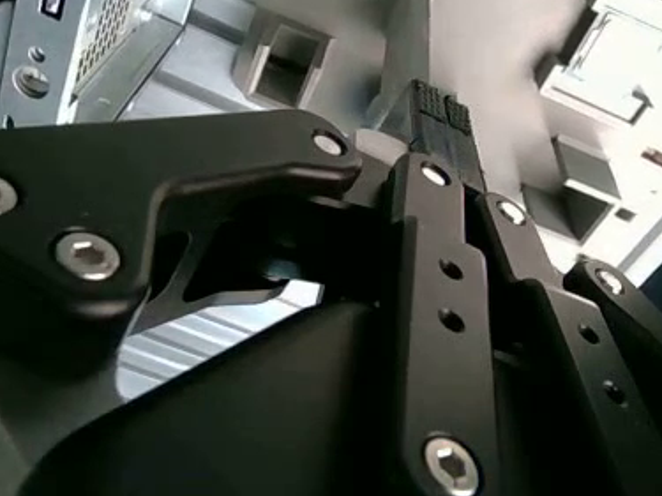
Input: Tell me the distance between the camera and the surface at (191, 244). Give it in millimetres. Format: JSON
Output: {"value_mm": 104}
Input: Tell me the distance between the camera and the surface at (622, 110). Give it in millimetres. Format: JSON
Output: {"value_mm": 346}
Input: Tell me the distance between the camera and the surface at (306, 16). Give it in millimetres. Format: JSON
Output: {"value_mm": 343}
Input: Tell me the distance between the camera and the surface at (154, 436). Give it in millimetres. Format: JSON
Output: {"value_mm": 66}
Input: Tell me the distance between the camera and the surface at (297, 484). Give it in millimetres. Format: JSON
Output: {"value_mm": 68}
Input: Tell me the distance between the camera and the surface at (486, 251). Give it in millimetres. Format: JSON
Output: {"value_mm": 121}
Input: How far back from the lens is the surface at (216, 491), in millimetres? Format: JSON
Output: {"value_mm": 64}
Input: Based on this photo, what's the distance between the surface at (306, 16) and the surface at (622, 110), in millimetres? Format: JSON
Output: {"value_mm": 168}
